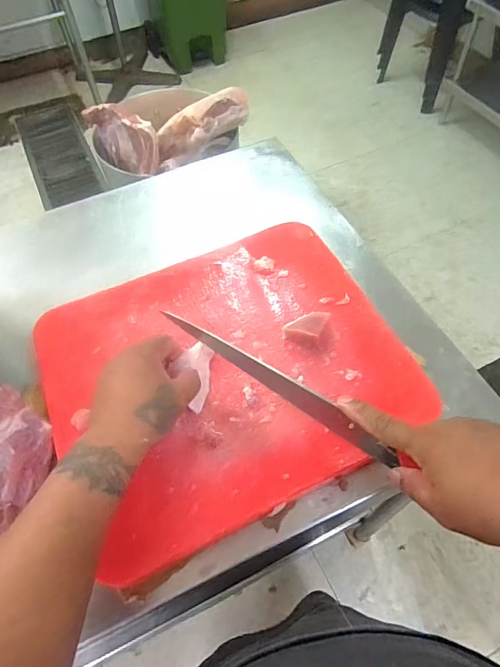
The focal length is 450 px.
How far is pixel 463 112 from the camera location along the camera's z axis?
2.247 m

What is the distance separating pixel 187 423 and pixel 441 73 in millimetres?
2469

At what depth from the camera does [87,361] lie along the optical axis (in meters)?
0.529

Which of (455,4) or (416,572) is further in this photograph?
(455,4)

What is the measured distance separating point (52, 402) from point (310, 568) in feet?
3.373

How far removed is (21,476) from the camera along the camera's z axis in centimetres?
44.8

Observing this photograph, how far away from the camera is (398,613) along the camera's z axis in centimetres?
121.4

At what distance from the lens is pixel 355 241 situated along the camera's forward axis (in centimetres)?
65.2

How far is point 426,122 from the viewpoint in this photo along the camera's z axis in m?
2.463

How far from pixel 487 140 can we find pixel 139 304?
7.530ft

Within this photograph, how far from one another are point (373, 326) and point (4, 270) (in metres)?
0.546

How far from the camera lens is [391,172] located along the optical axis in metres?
2.199

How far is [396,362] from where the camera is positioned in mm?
503

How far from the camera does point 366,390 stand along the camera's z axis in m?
0.486

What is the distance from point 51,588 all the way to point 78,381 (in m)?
0.257

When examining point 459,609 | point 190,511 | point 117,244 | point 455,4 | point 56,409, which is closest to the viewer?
point 190,511

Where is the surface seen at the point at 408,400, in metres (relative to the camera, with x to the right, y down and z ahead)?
(0.170, 0.072, 0.479)

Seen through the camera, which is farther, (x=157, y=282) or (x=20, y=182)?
(x=20, y=182)

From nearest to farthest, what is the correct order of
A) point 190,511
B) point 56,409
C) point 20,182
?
point 190,511
point 56,409
point 20,182

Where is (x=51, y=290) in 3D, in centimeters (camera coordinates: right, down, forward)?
(-30.4, -6.5, 68.8)

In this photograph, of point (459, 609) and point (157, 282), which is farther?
point (459, 609)

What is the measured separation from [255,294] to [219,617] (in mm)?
1021

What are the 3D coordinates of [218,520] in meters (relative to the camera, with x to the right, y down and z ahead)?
(-0.030, 0.178, 0.427)
